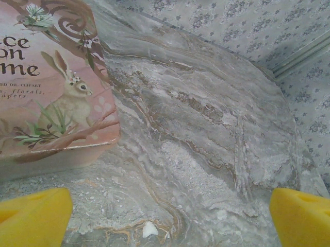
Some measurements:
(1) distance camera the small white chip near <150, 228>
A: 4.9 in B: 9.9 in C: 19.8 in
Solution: B
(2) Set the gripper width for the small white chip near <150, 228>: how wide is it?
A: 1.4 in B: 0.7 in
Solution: B
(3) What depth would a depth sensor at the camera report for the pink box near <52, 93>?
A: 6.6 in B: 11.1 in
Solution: A
